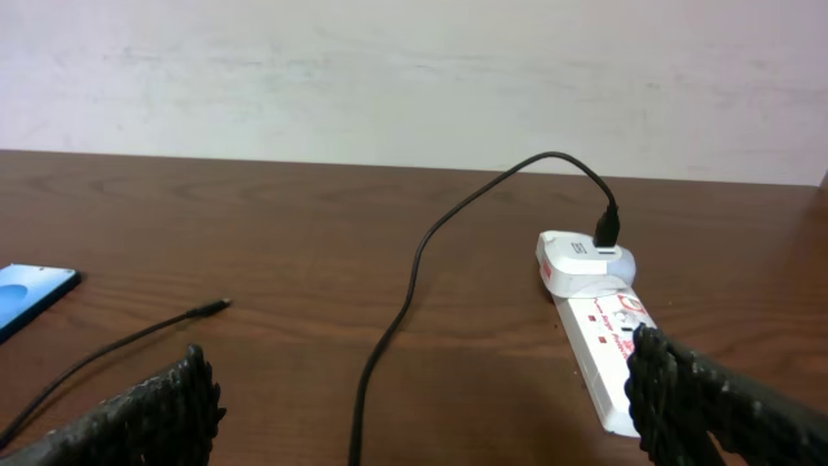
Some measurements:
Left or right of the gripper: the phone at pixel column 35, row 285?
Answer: With the gripper as reference, the phone at pixel column 35, row 285 sits to the left.
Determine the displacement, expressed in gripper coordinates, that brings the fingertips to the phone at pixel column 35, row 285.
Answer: In the gripper's frame, the offset from the fingertips to the phone at pixel column 35, row 285 is 324 mm left, 120 mm down and 232 mm forward.
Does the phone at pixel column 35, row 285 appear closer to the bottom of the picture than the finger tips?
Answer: No.
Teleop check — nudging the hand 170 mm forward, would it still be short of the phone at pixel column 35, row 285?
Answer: yes
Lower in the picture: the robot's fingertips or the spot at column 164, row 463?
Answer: The spot at column 164, row 463 is lower in the picture.
